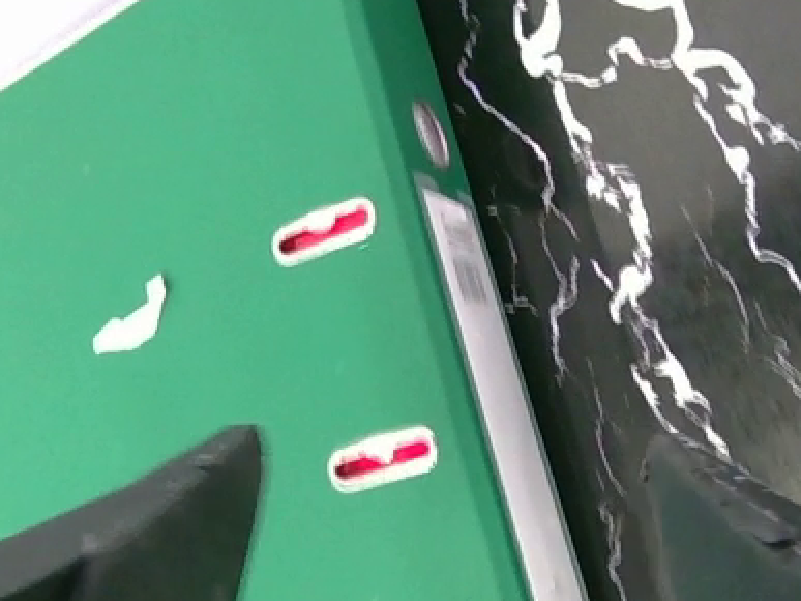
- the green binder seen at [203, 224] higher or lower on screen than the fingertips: Higher.
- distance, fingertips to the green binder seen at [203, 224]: 18.6 cm.
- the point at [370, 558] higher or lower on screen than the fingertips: Lower.
